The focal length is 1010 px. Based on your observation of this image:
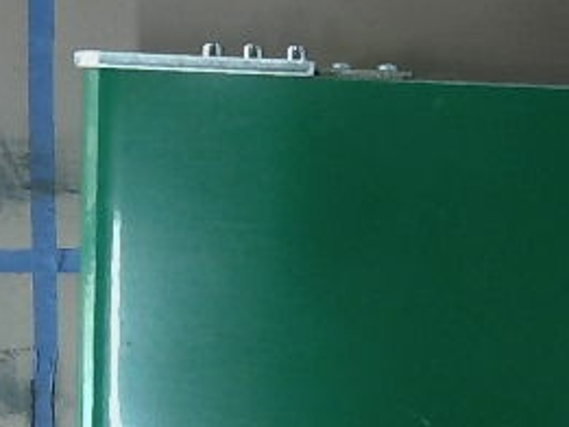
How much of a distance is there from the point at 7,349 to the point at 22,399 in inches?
0.89

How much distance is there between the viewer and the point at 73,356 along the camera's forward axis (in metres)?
0.424

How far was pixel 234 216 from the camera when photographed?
0.347 metres

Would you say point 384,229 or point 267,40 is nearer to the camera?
point 384,229

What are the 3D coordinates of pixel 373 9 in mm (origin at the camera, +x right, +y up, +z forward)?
(36, 82, 410)

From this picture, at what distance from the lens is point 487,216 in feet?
1.134

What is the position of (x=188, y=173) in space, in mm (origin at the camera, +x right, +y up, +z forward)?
(-33, 14, 346)

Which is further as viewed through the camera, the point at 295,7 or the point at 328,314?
the point at 295,7

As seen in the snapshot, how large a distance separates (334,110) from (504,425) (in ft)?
0.409

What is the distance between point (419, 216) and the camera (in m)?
0.346

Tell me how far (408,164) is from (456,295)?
48mm

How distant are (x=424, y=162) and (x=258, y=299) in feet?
0.242

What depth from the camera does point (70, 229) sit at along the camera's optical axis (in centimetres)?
41.9

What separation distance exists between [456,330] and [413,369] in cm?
2.0

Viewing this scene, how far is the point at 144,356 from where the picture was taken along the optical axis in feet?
1.149

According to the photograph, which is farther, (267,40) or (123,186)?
(267,40)

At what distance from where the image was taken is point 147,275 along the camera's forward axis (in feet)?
1.143

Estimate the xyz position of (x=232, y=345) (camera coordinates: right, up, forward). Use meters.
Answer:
(-0.018, -0.046, 0.350)

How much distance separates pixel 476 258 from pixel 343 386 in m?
0.064

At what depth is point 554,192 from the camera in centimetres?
34.5

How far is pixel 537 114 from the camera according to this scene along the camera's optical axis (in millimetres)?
343
